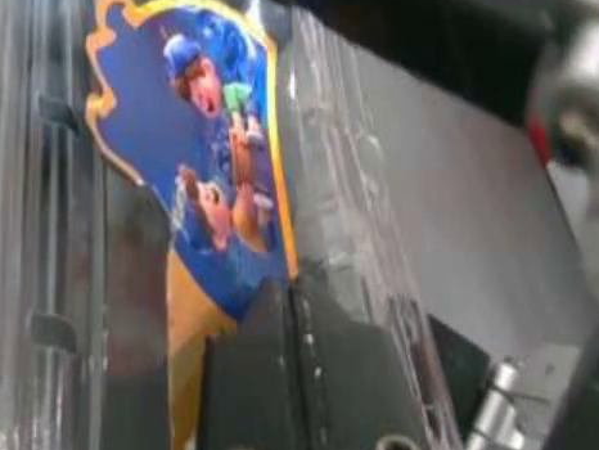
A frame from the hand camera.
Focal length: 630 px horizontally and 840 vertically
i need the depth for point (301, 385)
4.2 inches

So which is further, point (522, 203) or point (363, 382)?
Point (522, 203)

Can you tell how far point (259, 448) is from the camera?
3.7 inches

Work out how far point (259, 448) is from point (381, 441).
0.7 inches

